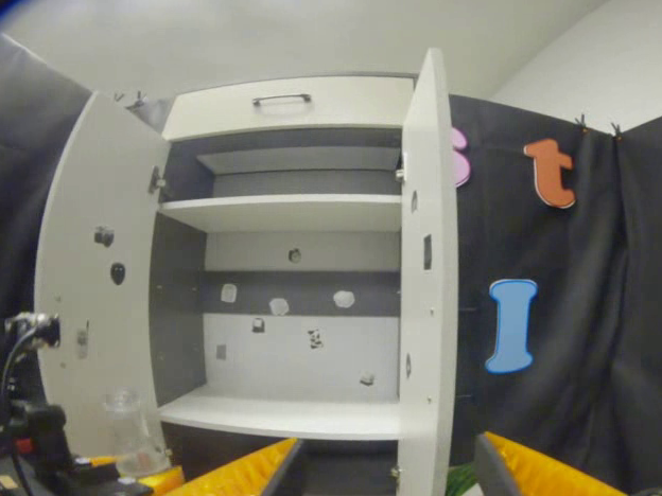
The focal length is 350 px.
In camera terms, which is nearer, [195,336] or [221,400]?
[221,400]

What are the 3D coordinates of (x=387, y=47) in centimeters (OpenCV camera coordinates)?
(27.8, -146.9, 179.0)

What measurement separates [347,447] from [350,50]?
232.7cm

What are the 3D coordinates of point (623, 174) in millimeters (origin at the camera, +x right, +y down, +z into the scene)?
(1011, -364, 863)

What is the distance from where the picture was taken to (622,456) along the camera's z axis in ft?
1.96

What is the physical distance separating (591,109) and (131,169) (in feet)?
5.50

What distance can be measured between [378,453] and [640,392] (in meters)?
0.87

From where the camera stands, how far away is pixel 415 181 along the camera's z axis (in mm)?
440

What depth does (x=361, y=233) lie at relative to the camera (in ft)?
2.76

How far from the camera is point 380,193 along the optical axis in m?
0.86

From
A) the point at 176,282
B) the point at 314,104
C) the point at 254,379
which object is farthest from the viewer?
the point at 254,379

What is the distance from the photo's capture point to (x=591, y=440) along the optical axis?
29.90 inches

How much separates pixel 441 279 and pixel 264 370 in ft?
2.14

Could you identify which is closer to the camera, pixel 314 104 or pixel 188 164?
pixel 314 104

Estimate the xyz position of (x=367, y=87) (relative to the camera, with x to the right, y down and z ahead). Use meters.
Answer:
(0.057, -0.366, 0.606)

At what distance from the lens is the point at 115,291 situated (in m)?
0.46

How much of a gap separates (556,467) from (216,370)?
0.85 meters

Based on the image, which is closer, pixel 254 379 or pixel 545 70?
pixel 254 379

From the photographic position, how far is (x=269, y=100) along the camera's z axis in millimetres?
610

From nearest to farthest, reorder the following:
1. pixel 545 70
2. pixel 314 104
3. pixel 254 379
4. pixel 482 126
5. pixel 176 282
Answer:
pixel 314 104 → pixel 176 282 → pixel 254 379 → pixel 482 126 → pixel 545 70

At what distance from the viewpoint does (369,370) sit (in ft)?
2.56

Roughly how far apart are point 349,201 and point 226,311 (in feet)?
1.51

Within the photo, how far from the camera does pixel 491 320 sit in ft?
2.80
